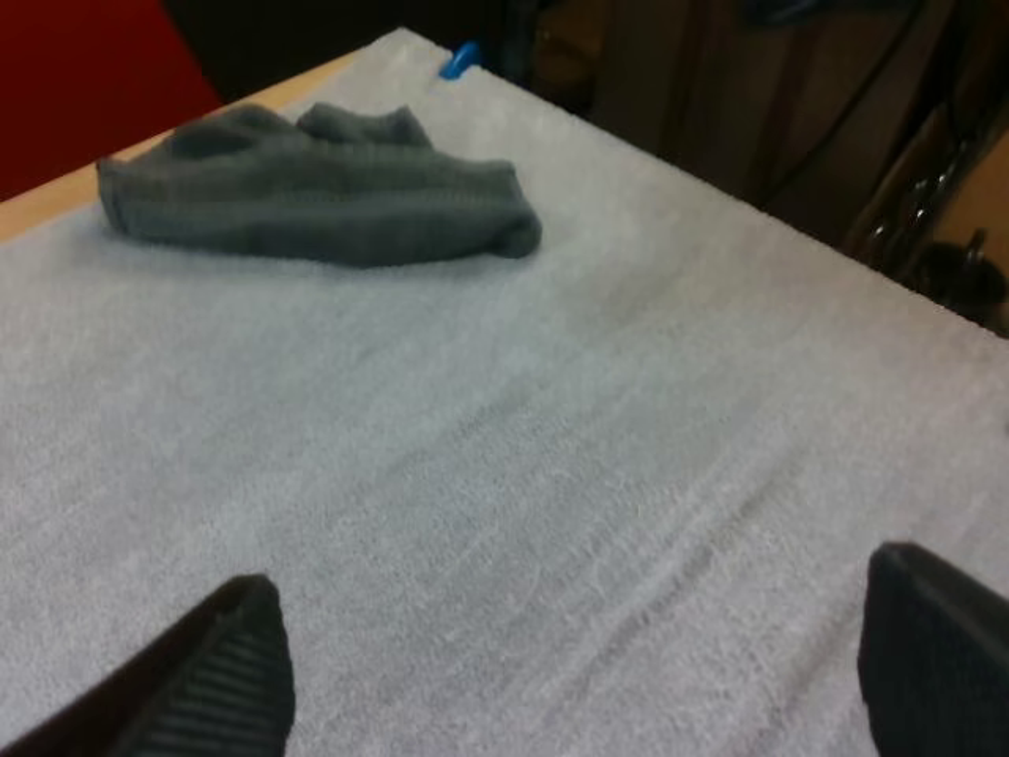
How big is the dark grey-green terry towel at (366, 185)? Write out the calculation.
Physical span: about 25.7 cm
Endpoints: (99, 175), (521, 192)
Span in pixels = sqrt((521 - 99)^2 + (192 - 175)^2) = 422 px
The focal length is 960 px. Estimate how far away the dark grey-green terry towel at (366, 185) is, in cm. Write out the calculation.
Depth = focal length * physical span / span in pixels = 960 * 25.7 / 422 = 58.5 cm
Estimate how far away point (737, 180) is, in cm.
113.9
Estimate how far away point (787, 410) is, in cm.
55.5
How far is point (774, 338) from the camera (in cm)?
59.8
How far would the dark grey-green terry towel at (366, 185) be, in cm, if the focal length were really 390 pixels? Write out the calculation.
Depth = focal length * physical span / span in pixels = 390 * 25.7 / 422 = 23.8 cm
